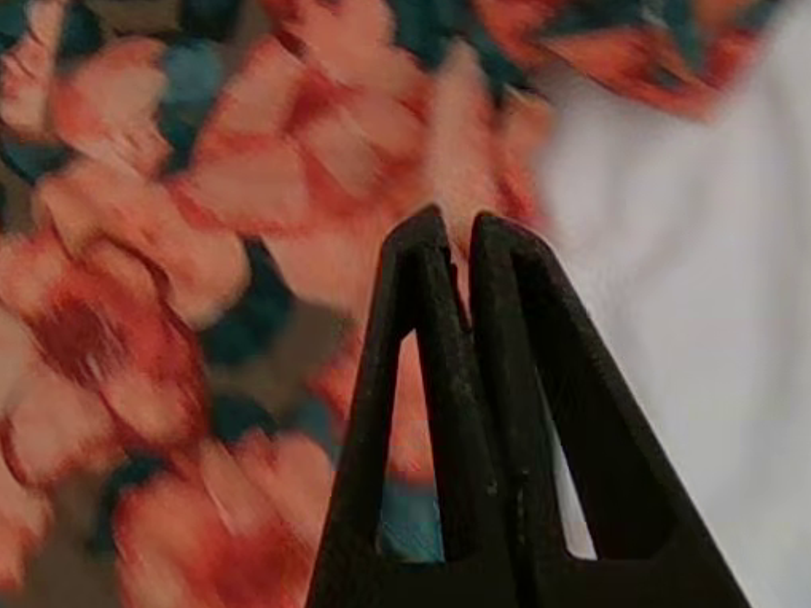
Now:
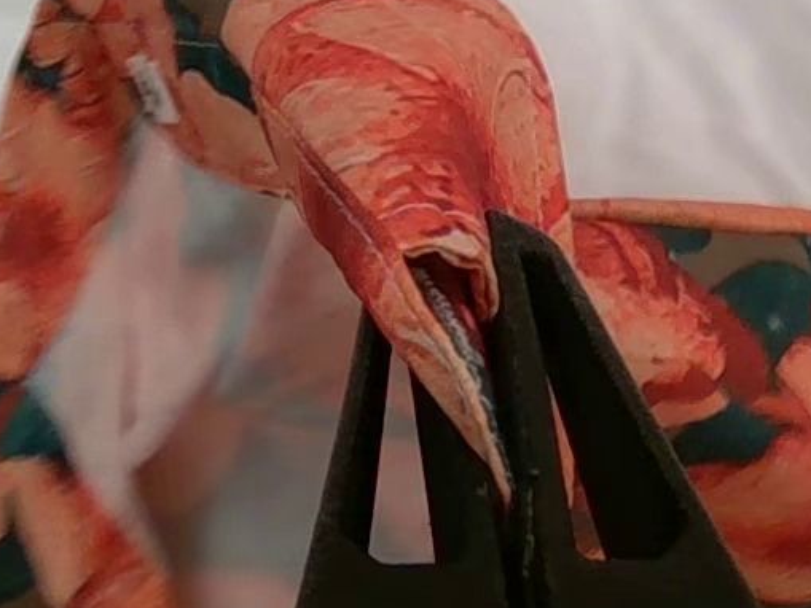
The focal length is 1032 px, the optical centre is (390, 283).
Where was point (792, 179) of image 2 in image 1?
out of view
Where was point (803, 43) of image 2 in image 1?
out of view
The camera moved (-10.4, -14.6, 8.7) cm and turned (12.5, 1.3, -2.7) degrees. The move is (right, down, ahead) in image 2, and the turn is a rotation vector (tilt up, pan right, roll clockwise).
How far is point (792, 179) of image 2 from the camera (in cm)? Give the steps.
Same point in image 1: out of view, so can't triangulate
Estimated depth ≈ 37.6 cm
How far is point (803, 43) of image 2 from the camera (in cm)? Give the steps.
Same point in image 1: out of view, so can't triangulate
Estimated depth ≈ 39.9 cm
